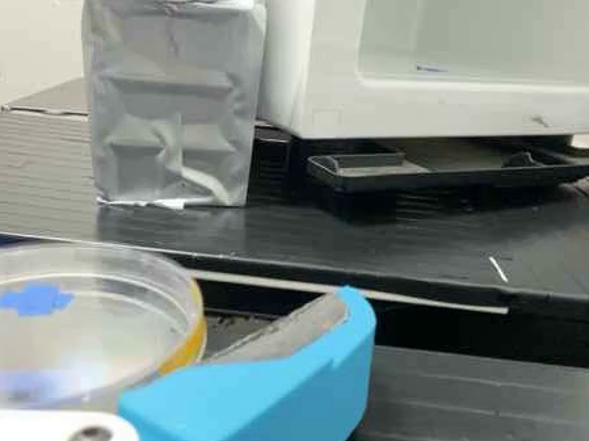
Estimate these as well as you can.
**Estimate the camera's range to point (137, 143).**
~32.0cm

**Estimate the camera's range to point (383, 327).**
~27.8cm

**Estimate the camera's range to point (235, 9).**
~30.1cm

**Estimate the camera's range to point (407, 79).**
~37.2cm

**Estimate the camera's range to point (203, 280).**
~27.8cm

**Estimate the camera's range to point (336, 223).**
~32.9cm

